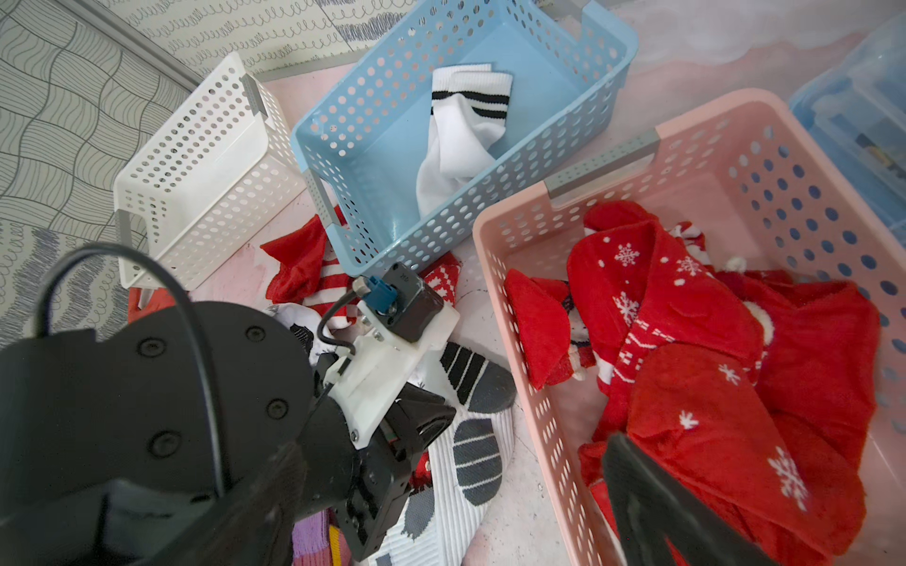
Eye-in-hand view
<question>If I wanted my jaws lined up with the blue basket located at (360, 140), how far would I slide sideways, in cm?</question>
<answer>left 11.8 centimetres</answer>
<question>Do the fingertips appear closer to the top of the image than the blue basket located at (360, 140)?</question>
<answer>no</answer>
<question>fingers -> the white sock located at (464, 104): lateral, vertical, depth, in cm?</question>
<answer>right 1.1 centimetres, up 8.9 centimetres, forward 26.1 centimetres</answer>
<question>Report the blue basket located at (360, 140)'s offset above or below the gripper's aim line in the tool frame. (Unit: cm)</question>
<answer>up 5.2 centimetres</answer>
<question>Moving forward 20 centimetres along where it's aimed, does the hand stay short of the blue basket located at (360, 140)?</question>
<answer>yes</answer>
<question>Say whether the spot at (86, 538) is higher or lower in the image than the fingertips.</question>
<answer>lower</answer>
